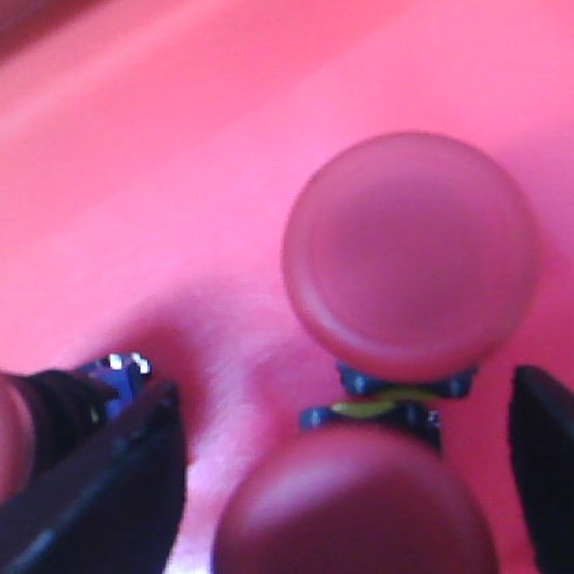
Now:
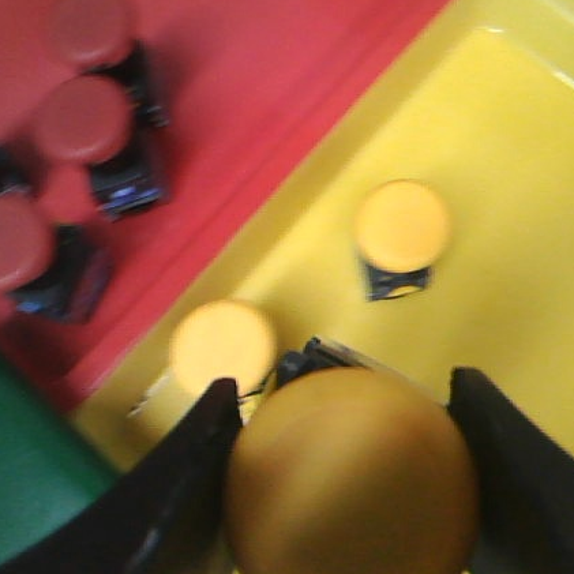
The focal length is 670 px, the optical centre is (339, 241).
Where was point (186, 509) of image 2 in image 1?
on the gripper
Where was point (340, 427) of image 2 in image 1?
moved
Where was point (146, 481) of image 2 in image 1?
on the gripper
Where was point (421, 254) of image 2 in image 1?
out of view
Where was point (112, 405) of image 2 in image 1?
out of view
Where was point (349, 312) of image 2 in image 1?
out of view
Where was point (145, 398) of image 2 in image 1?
out of view
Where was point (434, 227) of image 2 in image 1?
out of view
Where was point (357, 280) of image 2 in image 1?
out of view
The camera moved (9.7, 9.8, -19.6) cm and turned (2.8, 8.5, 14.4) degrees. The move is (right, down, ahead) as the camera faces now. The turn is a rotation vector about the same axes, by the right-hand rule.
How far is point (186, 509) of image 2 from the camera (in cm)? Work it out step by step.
Match in image 1: it moves with the camera, so can't triangulate
Depth: about 7.5 cm
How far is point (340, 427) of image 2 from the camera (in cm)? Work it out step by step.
Match in image 1: it moved, so can't triangulate
Depth: about 9.0 cm
